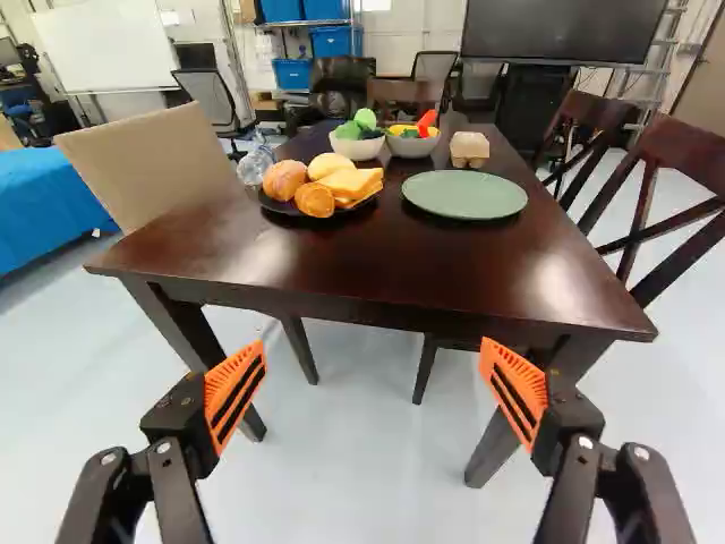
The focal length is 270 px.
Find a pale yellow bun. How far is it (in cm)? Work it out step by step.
Position in the image: (331, 166)
Edge pixels: (307, 171), (347, 158)
Span in pixels = √((347 - 307)² + (171 - 158)²) = 42 px
Physical span ≈ 9.8 cm
Depth = focal length × physical span / span in pixels = 270 × 9.8 / 42 = 63.0 cm
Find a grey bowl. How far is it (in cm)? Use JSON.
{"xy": [412, 147], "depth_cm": 75.3}
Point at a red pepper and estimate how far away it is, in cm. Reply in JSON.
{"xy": [426, 121], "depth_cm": 80.9}
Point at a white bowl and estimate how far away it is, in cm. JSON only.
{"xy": [356, 150], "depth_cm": 74.0}
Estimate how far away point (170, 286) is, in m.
0.390
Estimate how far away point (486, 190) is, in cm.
58.4
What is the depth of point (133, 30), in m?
3.060
